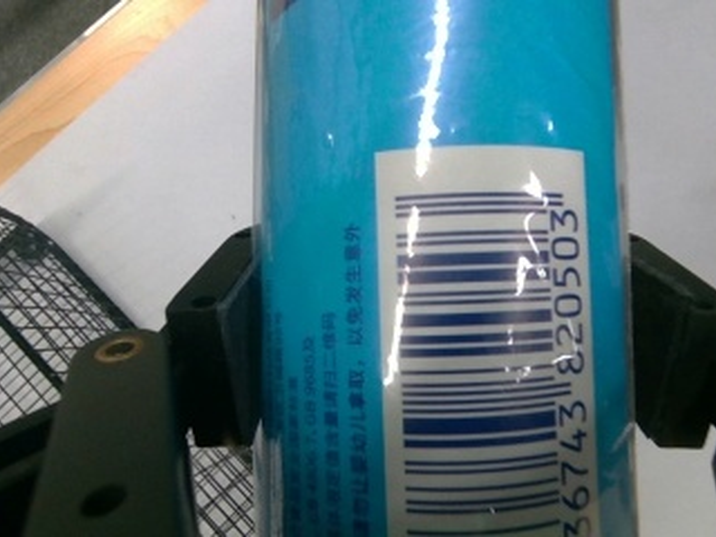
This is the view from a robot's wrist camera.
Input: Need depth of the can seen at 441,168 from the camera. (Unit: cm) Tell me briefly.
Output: Looks like 6 cm.
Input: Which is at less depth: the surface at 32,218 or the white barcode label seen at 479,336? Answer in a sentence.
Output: The white barcode label seen at 479,336 is nearer.
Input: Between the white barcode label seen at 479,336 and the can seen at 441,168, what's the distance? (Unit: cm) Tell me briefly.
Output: Around 2 cm.
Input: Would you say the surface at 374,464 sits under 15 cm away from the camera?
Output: Yep.
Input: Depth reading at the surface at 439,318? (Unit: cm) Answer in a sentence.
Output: The depth is 6 cm.
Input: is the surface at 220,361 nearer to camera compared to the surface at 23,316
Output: Yep.
